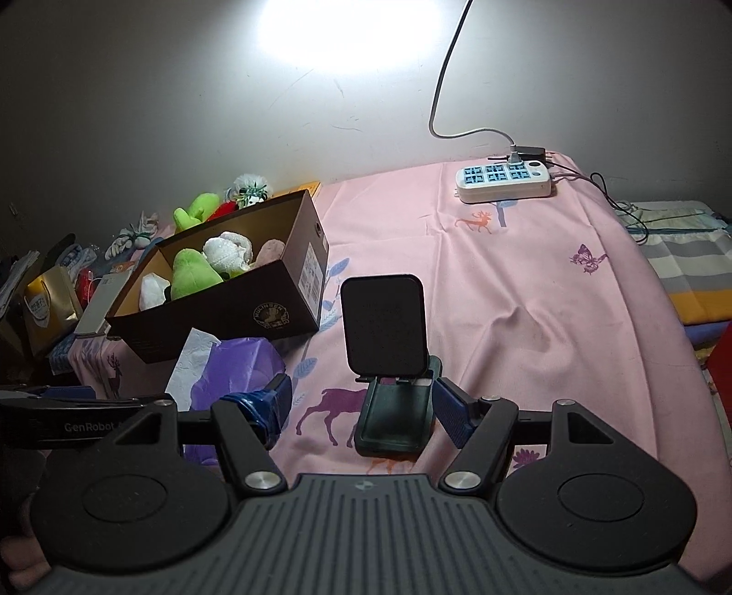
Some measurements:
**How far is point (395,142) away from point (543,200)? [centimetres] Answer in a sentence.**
It's about 36.0cm.

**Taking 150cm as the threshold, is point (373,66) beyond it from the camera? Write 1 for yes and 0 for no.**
0

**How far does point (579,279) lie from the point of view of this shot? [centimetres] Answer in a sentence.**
It's 36.6cm away.

